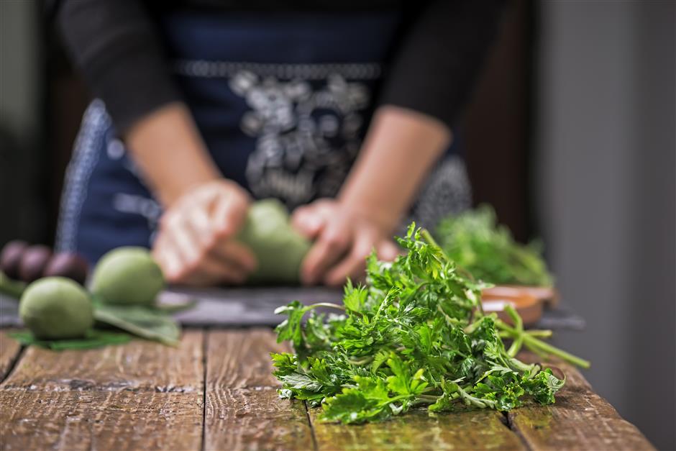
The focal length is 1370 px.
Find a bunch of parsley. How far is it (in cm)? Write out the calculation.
Location: (409, 345)
Edge pixels: (273, 354), (586, 362)
Size in the image = √((586 - 273)² + (362 - 354)²) = 313 px
True size ≈ 23.0 cm
Depth = focal length × true size / size in the image = 1370 × 23.0 / 313 = 100.7 cm
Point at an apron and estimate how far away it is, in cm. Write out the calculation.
Location: (252, 121)
Edge pixels: (65, 185), (381, 78)
Size in the image = √((381 - 65)² + (185 - 78)²) = 334 px
True size ≈ 39.9 cm
Depth = focal length × true size / size in the image = 1370 × 39.9 / 334 = 163.7 cm
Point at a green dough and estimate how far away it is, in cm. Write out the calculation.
Location: (273, 243)
Edge pixels: (262, 200), (285, 283)
Size in the image = √((285 - 262)² + (283 - 200)²) = 86 px
True size ≈ 9.2 cm
Depth = focal length × true size / size in the image = 1370 × 9.2 / 86 = 146.6 cm
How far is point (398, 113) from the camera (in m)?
1.564
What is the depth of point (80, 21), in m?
1.577
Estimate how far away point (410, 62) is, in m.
1.596
